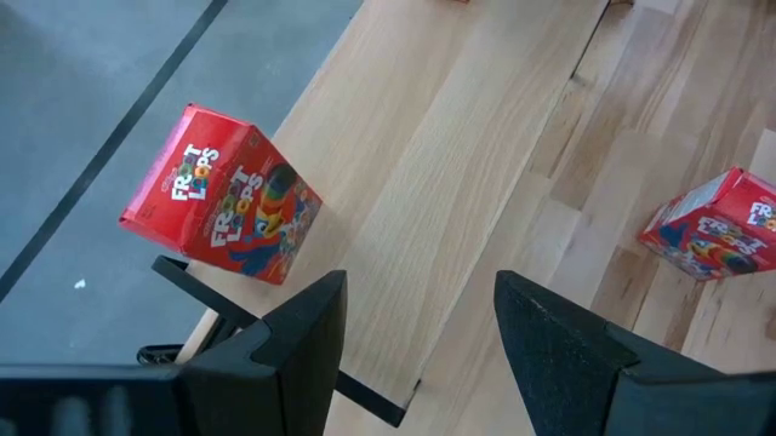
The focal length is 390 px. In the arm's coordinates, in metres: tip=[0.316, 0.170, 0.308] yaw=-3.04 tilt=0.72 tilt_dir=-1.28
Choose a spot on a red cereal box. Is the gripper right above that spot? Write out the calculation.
Red cereal box: at (224, 199)
Where the gripper would land: (451, 344)
Gap right in the picture ≈ -0.104 m
Gap up in the picture ≈ 0.058 m
Picture right, in the arm's axes = (cos(yaw), sin(yaw)) = (cos(-3.04), sin(-3.04)) = (-0.995, -0.101)
Picture up, in the arm's axes = (-sin(yaw), cos(yaw)) = (0.101, -0.995)
Move = gap right × picture right + gap up × picture up = -0.104 × (-0.995, -0.101) + 0.058 × (0.101, -0.995) = (0.109, -0.047) m
New position = tip + move = (0.316, 0.170) + (0.109, -0.047) = (0.425, 0.123) m
Distance to move = √(0.109² + (-0.047)²) = 0.119 m
Lined up (within 0.02 m)? 0.119 ≥ 0.02, so no
